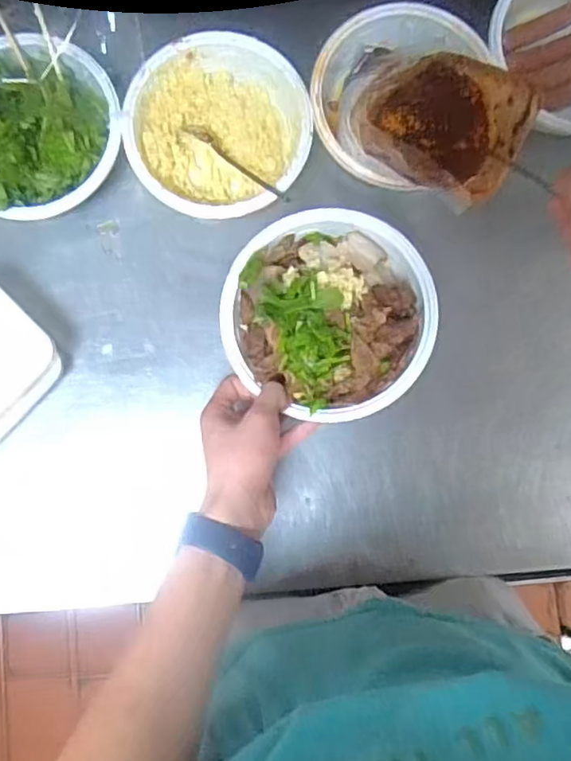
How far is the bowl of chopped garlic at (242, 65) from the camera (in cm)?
59.6
